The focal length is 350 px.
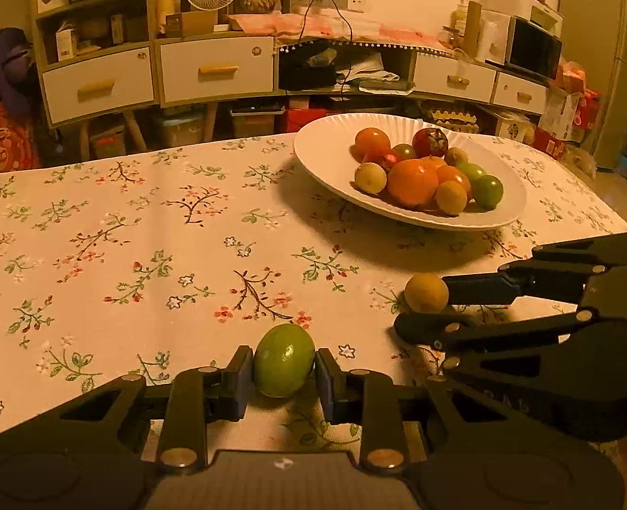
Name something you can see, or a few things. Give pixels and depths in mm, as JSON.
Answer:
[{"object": "bench", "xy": [105, 245], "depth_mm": 226}, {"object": "lime", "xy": [284, 367], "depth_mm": 140}]

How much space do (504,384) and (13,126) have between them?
4.595 ft

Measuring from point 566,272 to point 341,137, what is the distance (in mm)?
253

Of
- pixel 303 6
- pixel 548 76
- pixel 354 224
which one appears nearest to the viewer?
pixel 354 224

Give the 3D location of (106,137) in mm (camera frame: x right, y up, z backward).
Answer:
(-701, 418, -1008)

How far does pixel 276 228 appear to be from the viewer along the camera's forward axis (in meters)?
0.253

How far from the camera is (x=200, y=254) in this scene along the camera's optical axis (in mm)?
228

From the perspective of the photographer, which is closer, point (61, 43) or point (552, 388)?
point (552, 388)

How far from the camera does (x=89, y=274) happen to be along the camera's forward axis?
202mm

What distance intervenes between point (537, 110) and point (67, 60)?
2108mm

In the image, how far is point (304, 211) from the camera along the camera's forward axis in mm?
274

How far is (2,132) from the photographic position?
791mm

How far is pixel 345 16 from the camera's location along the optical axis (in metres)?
1.103

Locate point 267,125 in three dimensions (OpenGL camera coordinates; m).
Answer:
(-0.160, 0.467, -1.195)

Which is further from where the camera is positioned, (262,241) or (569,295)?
(262,241)

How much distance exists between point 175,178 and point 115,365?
0.634ft

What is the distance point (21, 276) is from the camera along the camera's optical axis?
0.193 m

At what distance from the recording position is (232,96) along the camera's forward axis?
1059 mm
